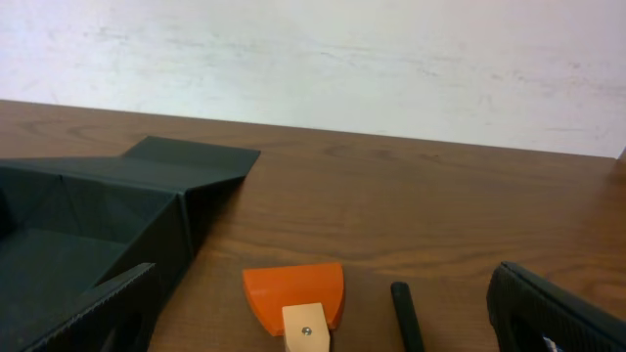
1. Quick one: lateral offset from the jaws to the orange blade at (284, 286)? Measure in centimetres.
2.4 cm left
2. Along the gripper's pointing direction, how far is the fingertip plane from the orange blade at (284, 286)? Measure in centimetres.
approx. 14.6 cm
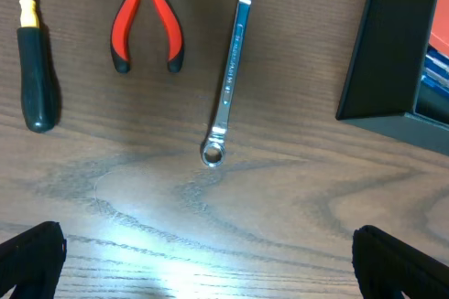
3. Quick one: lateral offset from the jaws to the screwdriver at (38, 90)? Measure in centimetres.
12.1 cm left
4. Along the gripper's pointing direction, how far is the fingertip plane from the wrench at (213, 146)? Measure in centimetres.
approx. 13.8 cm
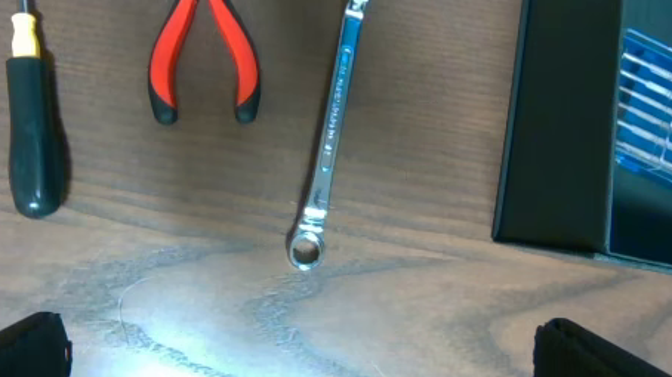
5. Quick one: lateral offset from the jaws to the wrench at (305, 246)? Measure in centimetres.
0.1 cm right
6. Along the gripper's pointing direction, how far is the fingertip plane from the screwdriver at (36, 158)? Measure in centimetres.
approx. 12.8 cm
